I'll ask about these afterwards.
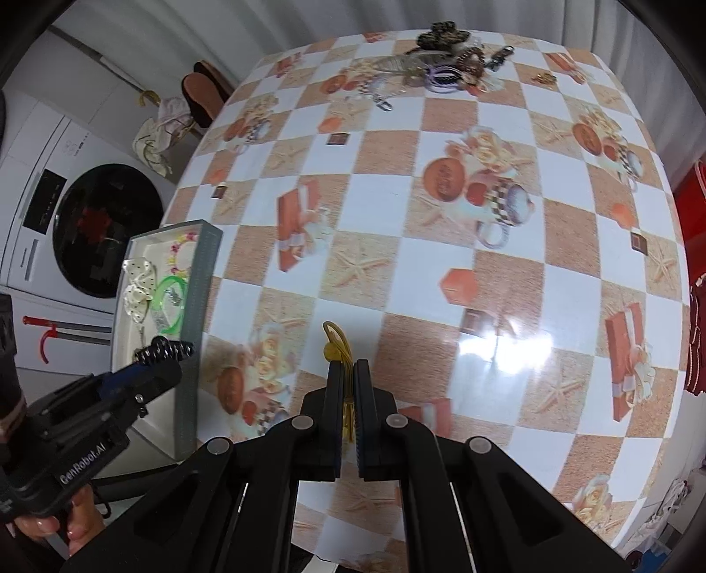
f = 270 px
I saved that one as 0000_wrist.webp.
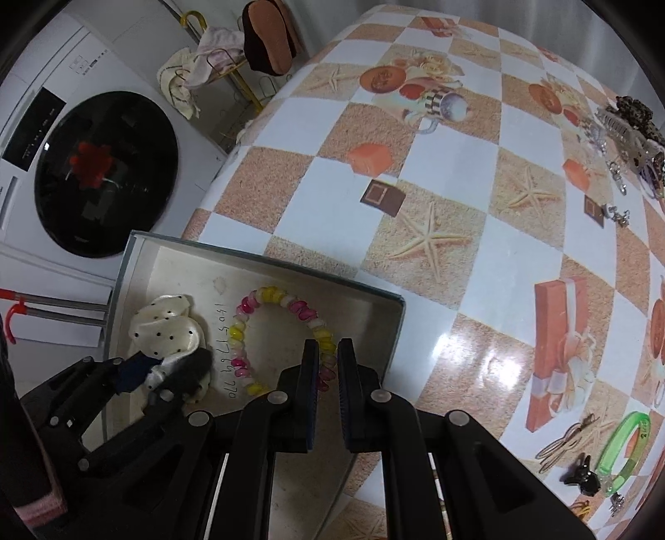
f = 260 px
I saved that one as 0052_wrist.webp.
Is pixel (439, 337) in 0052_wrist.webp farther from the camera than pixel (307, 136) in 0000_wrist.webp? No
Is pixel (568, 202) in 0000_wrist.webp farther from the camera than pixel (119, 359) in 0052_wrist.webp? Yes
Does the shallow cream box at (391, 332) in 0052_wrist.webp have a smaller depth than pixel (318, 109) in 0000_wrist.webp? Yes
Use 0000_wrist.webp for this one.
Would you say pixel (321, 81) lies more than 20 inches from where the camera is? No
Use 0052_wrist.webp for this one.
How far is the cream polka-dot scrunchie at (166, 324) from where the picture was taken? 5.3 inches
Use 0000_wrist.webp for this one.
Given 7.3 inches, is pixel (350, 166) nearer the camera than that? No
